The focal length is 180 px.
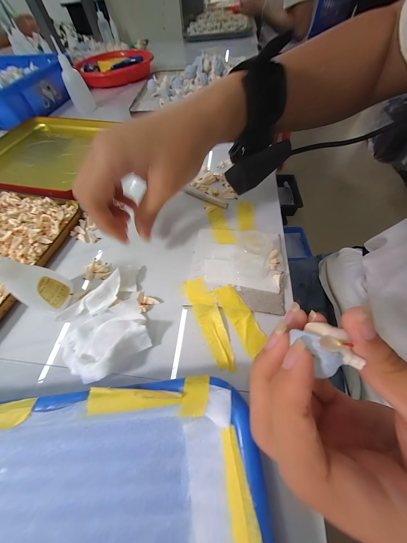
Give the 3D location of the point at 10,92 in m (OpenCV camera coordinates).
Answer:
(-0.355, -0.329, 0.331)

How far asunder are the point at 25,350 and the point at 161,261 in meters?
0.140

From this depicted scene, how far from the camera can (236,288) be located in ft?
0.550

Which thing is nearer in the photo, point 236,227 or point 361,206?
point 236,227

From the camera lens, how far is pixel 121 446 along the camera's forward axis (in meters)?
0.119

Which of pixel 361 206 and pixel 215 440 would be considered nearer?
pixel 215 440

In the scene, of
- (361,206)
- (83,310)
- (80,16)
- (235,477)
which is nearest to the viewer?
(235,477)

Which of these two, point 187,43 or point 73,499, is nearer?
point 73,499

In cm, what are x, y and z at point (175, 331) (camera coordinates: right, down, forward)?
(-2.4, 5.2, 15.5)

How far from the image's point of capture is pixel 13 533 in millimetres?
101

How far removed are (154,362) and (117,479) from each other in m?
0.066

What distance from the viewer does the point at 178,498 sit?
0.343ft

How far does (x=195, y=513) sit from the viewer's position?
0.100 metres

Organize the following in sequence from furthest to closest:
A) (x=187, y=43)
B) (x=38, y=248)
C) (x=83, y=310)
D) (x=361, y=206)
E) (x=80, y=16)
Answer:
1. (x=361, y=206)
2. (x=80, y=16)
3. (x=187, y=43)
4. (x=38, y=248)
5. (x=83, y=310)

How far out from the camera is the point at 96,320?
0.156 meters

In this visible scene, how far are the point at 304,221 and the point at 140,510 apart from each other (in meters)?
1.811

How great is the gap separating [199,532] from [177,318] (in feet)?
0.386

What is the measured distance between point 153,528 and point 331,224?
6.068ft

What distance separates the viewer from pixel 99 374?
124mm

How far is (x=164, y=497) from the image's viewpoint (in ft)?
0.346

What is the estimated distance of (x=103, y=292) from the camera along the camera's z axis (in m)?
0.165

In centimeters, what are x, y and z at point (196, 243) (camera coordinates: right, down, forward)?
(-0.7, -3.1, 20.1)

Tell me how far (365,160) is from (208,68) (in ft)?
5.821
